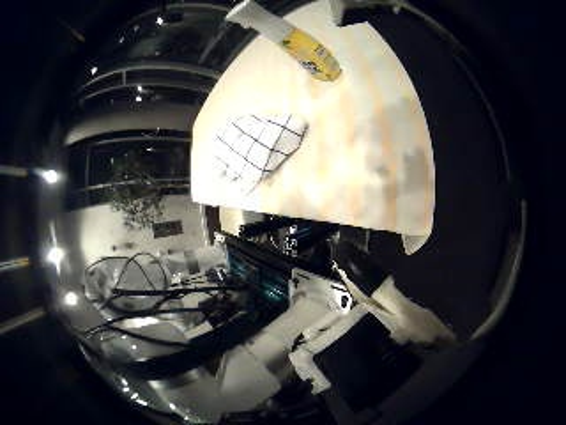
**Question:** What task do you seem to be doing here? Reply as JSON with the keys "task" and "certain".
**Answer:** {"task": "handling or tidying items on a tabletop, possibly the cloth", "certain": false}

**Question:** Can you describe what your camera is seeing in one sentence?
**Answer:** A fisheye view shows a pale tabletop with a white cloth with dark grid lines and a yellow-and-white object on it, with robot hardware and black cables below and a dim room with bright lights to the left.

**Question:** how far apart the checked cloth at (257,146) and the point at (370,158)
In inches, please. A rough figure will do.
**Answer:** Approximately 9 in.

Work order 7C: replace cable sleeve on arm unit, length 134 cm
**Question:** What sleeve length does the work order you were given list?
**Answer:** The work order lists a sleeve length of 134 cm.

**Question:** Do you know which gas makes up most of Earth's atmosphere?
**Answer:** Nitrogen makes up most of Earth's atmosphere.

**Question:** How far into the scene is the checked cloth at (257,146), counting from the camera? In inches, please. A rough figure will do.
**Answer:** Approximately 12 in.

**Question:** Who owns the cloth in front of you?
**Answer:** I can't tell who owns it from a photo.

